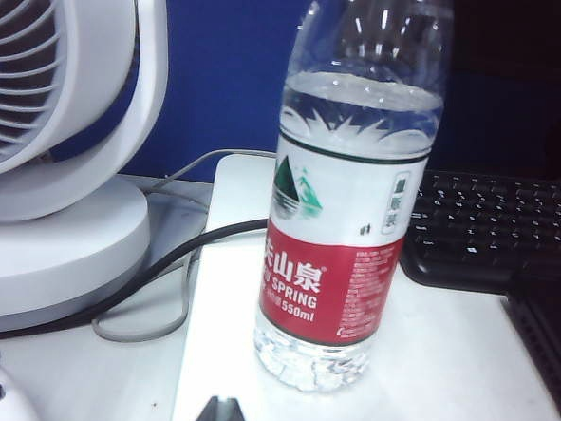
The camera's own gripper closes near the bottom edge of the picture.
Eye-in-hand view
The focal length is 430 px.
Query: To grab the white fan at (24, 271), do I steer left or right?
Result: left
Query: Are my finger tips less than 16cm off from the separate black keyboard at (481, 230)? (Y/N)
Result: N
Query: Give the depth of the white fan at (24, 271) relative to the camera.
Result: 23.8cm
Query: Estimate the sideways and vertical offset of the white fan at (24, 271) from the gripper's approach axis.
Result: left by 12.4cm and down by 5.6cm
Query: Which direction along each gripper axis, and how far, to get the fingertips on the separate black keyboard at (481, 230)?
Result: right by 16.8cm, down by 7.8cm and forward by 21.9cm
